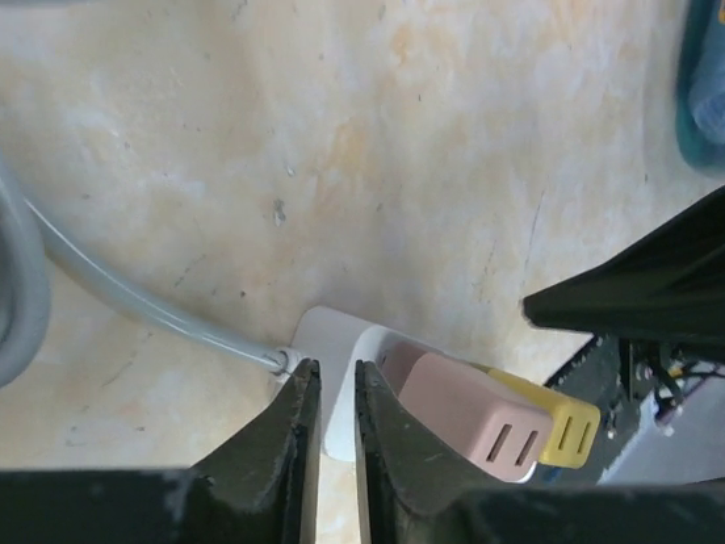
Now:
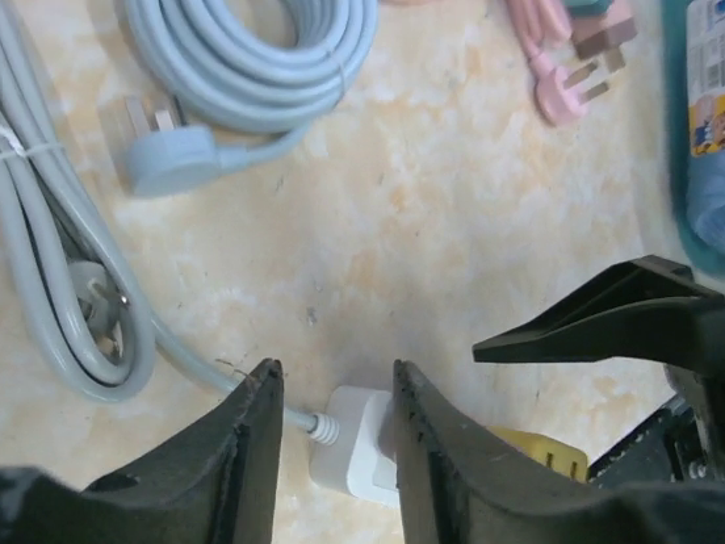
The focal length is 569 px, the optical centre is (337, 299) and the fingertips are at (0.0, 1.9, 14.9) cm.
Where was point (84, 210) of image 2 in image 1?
out of view
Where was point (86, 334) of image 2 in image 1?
out of view
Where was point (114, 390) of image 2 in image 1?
out of view
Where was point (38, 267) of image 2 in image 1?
out of view
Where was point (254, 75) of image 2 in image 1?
out of view
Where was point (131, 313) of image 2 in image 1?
[2, 227]
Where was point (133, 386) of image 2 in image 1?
[18, 351]
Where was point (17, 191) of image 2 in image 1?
out of view
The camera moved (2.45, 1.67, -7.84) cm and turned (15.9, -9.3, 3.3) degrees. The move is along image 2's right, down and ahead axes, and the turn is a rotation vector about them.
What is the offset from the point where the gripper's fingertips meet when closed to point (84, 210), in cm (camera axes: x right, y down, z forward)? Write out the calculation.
Same point in image 1: out of view, so can't triangulate
Depth by eye ≈ 19.9 cm
Right of the camera = (x - centre x) · depth / focal length = (84 - 337) · 19.9 / 569 = -8.8 cm
Down from the camera = (y - centre y) · depth / focal length = (210 - 299) · 19.9 / 569 = -3.1 cm
From the fingertips = (right, down, depth) - fingertips = (-8.8, -3.1, 19.9) - (0.0, 1.9, 14.9) = (-8.8, -5.0, 5.0) cm
Would the fingertips close on that exact spot? no
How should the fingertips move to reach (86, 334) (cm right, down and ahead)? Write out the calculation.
Same point in image 1: out of view, so can't triangulate
Depth by eye ≈ 18.2 cm
Right of the camera = (x - centre x) · depth / focal length = (86 - 337) · 18.2 / 569 = -8.0 cm
Down from the camera = (y - centre y) · depth / focal length = (334 - 299) · 18.2 / 569 = 1.1 cm
From the fingertips = (right, down, depth) - fingertips = (-8.0, 1.1, 18.2) - (0.0, 1.9, 14.9) = (-8.0, -0.8, 3.3) cm
Would the fingertips close on that exact spot? no
